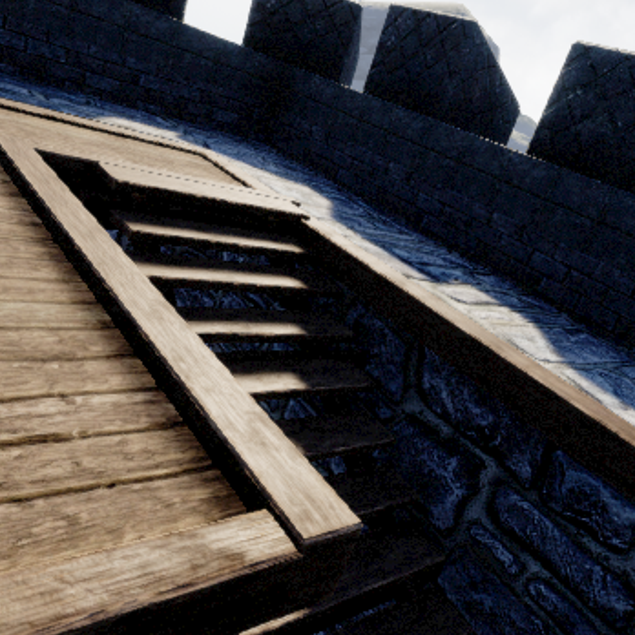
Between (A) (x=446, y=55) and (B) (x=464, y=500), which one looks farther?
(A) (x=446, y=55)

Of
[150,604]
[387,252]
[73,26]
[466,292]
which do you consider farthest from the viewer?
[73,26]

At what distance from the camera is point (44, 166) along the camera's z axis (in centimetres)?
327

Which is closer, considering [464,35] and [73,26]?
[464,35]

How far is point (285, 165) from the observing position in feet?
22.7

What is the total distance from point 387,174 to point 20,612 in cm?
576

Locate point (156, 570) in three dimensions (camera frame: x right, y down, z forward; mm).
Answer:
(-295, 475, 1105)

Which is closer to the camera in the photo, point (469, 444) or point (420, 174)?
point (469, 444)

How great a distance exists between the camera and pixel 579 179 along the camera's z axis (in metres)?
4.50

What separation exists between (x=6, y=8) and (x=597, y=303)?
6.04 meters

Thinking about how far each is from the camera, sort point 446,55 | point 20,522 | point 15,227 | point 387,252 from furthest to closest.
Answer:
point 446,55
point 387,252
point 15,227
point 20,522

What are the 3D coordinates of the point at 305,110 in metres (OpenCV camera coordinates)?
(-0.09, -2.51, 7.38)

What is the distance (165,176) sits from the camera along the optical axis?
13.3ft

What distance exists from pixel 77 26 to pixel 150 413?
6.05m

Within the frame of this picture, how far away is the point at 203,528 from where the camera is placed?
1235 millimetres

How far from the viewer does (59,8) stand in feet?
20.6

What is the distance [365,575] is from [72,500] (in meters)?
2.10

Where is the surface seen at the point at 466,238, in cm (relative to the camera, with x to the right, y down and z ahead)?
(141, -73, 538)

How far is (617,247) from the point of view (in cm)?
423

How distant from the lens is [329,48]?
7892 mm

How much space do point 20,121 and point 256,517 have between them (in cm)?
415

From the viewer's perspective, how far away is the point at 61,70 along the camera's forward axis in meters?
6.54

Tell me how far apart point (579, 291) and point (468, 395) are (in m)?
1.65
